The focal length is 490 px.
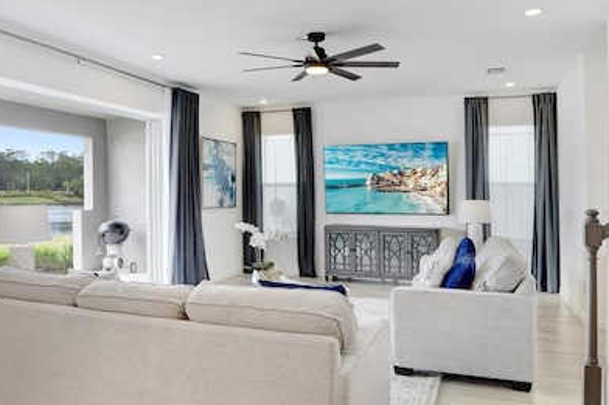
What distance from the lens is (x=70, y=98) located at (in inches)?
178

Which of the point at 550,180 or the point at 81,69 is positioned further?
the point at 550,180

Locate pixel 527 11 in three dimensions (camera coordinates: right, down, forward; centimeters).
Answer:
(168, -145, 369)

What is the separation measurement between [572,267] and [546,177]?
1.39 m

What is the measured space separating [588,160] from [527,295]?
6.97ft

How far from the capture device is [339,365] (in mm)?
1880

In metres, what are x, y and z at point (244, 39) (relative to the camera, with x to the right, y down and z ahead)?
(-0.53, -1.45, 4.24)

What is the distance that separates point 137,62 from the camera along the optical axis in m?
5.00

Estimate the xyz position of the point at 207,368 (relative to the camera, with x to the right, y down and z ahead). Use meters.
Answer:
(-0.41, 0.69, 2.03)

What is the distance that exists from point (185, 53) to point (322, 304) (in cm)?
350

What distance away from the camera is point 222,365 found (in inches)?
78.8

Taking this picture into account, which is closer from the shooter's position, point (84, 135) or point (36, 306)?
point (36, 306)

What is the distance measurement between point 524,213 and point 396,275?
190 centimetres

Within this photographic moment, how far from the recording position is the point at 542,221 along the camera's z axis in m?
6.36

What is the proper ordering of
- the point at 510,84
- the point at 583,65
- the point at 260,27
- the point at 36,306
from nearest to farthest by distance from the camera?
the point at 36,306, the point at 260,27, the point at 583,65, the point at 510,84

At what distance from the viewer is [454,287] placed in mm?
3480

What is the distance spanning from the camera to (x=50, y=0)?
10.8ft

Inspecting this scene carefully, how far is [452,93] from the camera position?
266 inches

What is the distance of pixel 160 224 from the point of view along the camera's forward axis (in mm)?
5939

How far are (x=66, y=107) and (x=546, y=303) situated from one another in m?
6.29

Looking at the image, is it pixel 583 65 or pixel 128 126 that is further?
pixel 128 126

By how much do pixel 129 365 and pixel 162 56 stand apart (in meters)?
3.47

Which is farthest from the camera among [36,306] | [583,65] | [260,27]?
[583,65]
